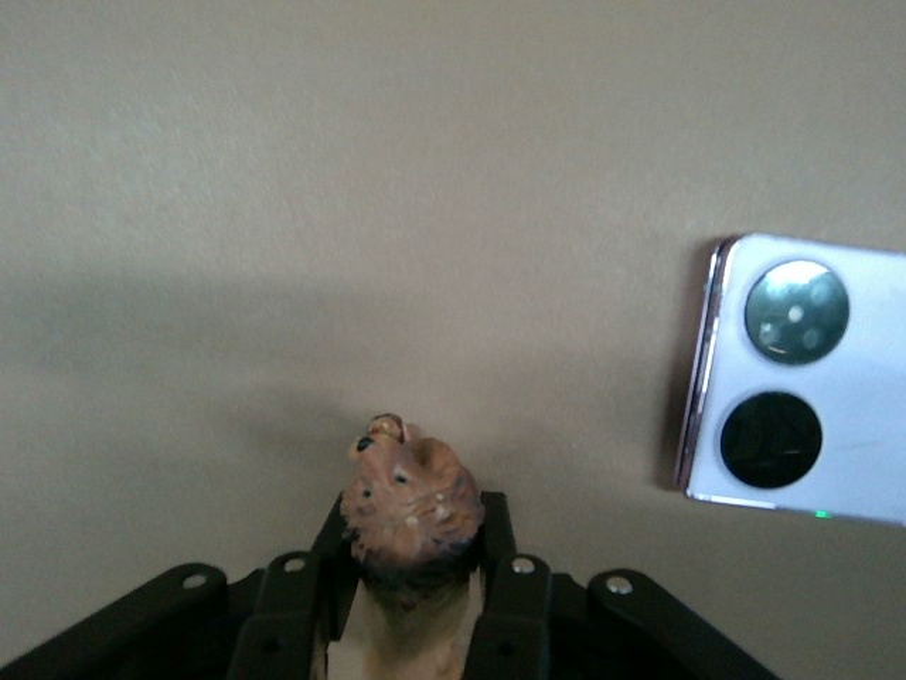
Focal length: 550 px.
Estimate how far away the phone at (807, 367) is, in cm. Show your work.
Real size: about 8.1 cm
Opposite edges: (789, 509), (823, 244)
Size in pixels = sqrt((823 - 789)^2 + (509 - 244)^2) = 267 px
Distance from the camera = focal length * real size / size in pixels = 550 * 8.1 / 267 = 16.7 cm
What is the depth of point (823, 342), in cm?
16.2
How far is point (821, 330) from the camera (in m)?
0.16
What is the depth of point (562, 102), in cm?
17.2
